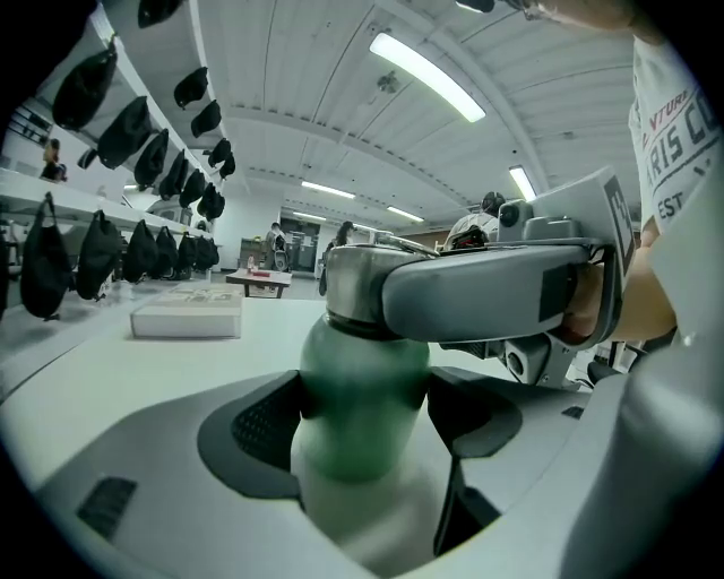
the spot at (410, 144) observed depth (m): 2.15
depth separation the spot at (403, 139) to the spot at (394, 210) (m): 2.31
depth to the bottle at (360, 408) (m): 0.08
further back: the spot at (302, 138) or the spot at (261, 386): spot at (302, 138)
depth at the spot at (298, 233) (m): 4.69
